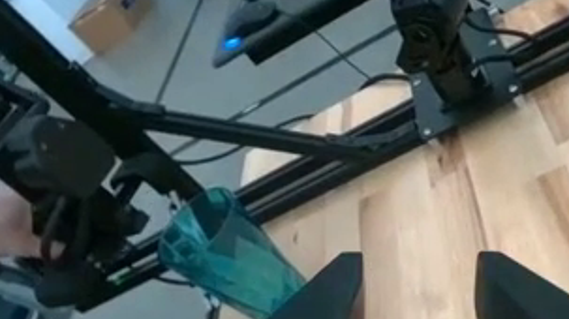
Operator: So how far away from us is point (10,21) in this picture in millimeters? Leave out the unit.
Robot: 652
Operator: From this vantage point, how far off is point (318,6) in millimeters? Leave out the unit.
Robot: 1075
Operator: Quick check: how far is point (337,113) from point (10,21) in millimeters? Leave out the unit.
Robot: 419
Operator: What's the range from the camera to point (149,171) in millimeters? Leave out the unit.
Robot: 750
